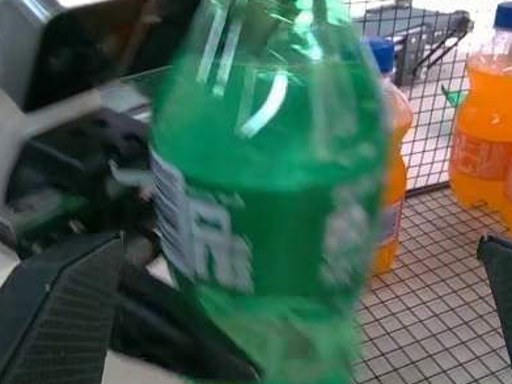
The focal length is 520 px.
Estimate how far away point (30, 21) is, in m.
0.129
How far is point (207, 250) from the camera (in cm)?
12.9
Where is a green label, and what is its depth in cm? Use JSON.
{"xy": [238, 241], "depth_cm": 12.4}
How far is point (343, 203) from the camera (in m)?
0.123
